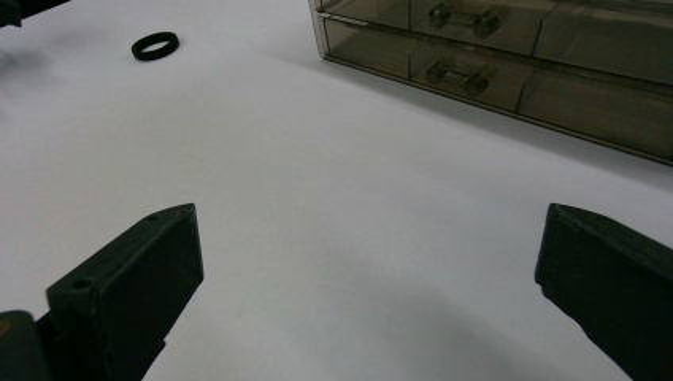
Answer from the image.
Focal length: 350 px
Tell me the distance between the camera and the surface at (211, 210).
=> 7.4 in.
Looking at this photo, is the surface at (351, 61) farther from the camera than the surface at (423, 134)? True or false?
=> true
which is deeper the surface at (57, 186) or the surface at (80, 65)
=> Probably the surface at (80, 65).
Estimate the distance between the camera and the surface at (121, 350).
=> Estimated at 2.4 in.
What distance is the surface at (602, 234) from the camera at?
=> It's about 2.8 in away.
Any idea how far the surface at (351, 61) is from the surface at (423, 134)?
=> Somewhere around 3.6 in.
